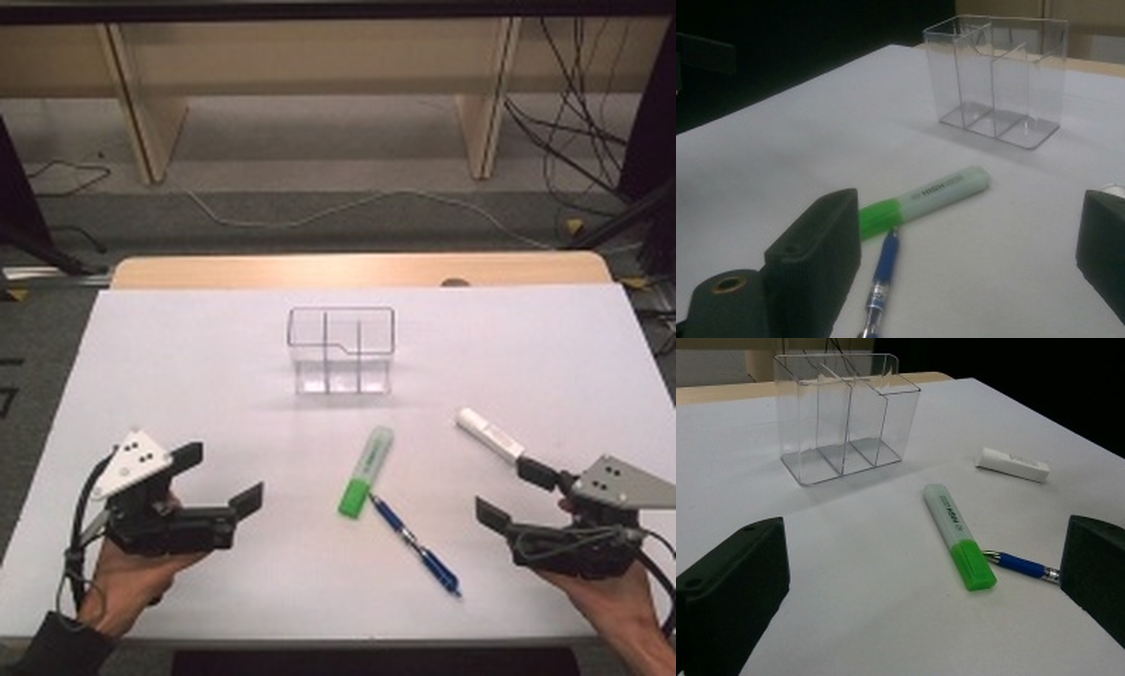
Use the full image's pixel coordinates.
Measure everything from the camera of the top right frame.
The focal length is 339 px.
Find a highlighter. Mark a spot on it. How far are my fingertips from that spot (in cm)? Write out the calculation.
Where the fingertips would meet: pixel (964, 206), depth ≈ 11.2 cm
Highlighter: pixel (928, 200), depth ≈ 27.1 cm
Ahead = object depth - fingertip depth = 27.1 - 11.2 = 15.9 cm
Right of the fingertips ≈ -1.6 cm
Down from the fingertips ≈ 0.4 cm
Straight-line distance = sqrt(ahead^2 + right^2 + down^2) = sqrt(15.9^2 + (-1.6)^2 + 0.4^2) = 16.0 cm
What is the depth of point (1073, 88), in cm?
41.6
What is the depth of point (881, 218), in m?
0.261
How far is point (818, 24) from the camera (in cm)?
92.0
